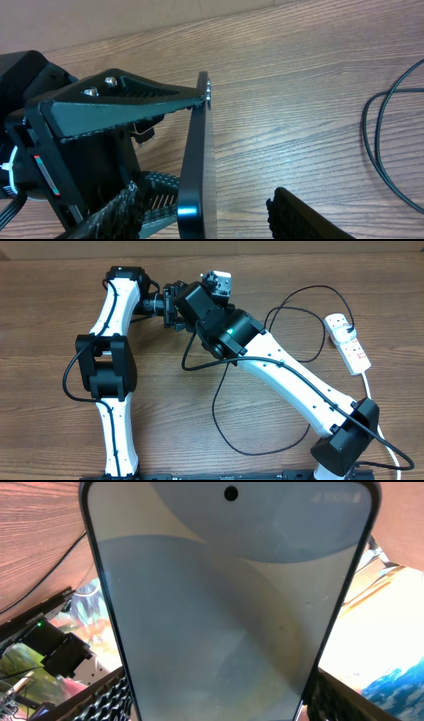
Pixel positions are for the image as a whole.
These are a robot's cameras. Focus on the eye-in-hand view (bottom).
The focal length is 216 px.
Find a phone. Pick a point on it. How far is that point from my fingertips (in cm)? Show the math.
Where the fingertips would meet: pixel (210, 677), depth ≈ 9.5 cm
Phone: pixel (225, 614), depth ≈ 7.1 cm
Forward = object depth − fingertip depth = 7.1 − 9.5 = -2.4 cm
Right of the fingertips ≈ 0.5 cm
Down from the fingertips ≈ -2.9 cm
Total distance = √(forward² + right² + down²) = √((-2.4)² + 0.5² + (-2.9)²) = 3.8 cm
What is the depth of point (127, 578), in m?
0.065
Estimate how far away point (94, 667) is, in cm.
46.3
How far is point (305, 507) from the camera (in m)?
0.056
